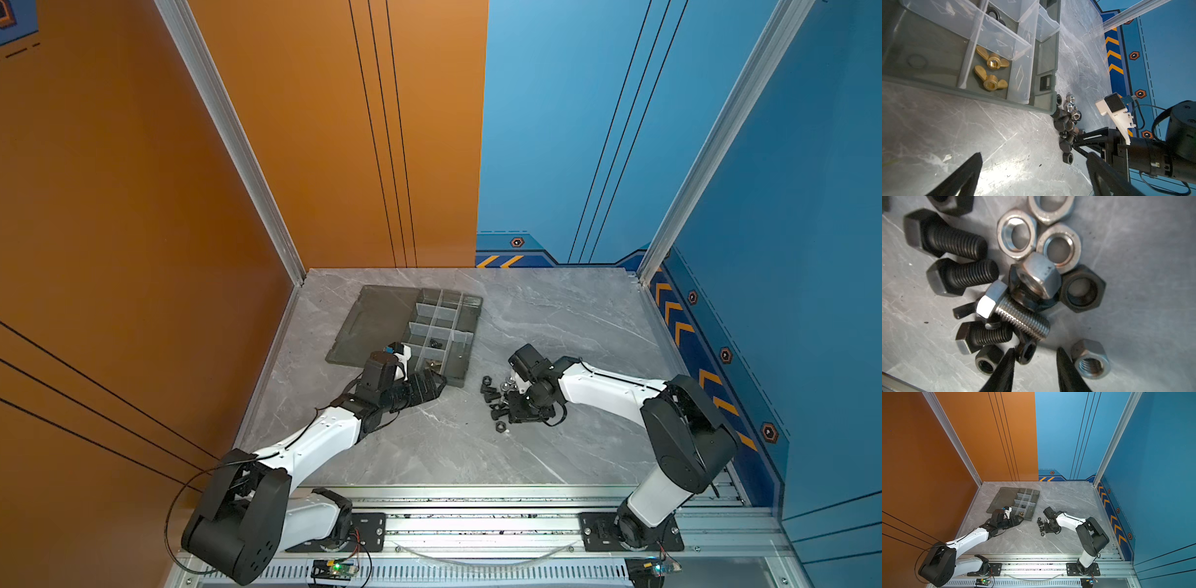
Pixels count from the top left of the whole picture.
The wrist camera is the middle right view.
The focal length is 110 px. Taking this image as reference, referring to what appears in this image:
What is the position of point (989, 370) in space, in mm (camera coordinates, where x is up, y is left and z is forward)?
(-71, 44, 106)

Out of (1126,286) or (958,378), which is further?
(958,378)

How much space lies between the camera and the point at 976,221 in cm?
7.5

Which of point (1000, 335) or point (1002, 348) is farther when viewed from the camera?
point (1002, 348)

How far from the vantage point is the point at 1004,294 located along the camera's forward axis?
0.072m

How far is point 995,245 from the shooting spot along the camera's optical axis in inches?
3.05

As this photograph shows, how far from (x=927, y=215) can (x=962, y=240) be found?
2.4 cm

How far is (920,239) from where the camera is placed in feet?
0.209

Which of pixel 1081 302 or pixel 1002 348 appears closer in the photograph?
pixel 1081 302

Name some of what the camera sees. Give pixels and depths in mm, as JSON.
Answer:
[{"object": "black nut", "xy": [1020, 357], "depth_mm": 82}]

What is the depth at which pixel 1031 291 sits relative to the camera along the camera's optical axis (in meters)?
0.070

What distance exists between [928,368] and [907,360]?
0.123 ft

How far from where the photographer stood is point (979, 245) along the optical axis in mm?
68

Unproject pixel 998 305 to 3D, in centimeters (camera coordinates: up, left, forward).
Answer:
(-0.9, 2.3, 7.0)

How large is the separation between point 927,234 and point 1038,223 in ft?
0.218

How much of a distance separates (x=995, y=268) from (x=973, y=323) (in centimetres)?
4.6

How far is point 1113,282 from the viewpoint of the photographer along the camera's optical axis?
69 mm

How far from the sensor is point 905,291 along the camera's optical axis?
4.51 inches
